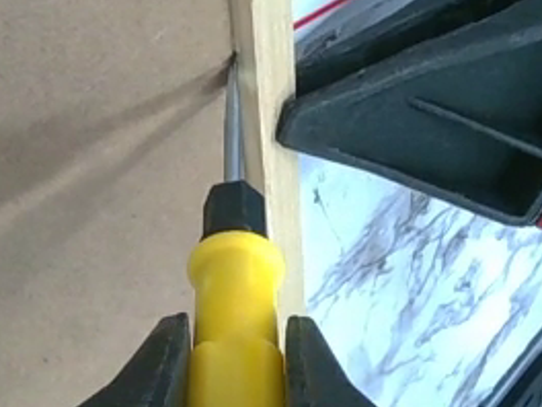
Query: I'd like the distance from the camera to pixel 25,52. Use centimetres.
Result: 16.2
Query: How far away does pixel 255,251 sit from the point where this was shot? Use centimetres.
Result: 15.0
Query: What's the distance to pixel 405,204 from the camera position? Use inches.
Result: 14.8
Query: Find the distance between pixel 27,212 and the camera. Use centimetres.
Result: 17.5
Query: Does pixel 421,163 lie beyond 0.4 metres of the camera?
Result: no
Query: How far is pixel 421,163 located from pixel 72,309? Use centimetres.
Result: 10.7
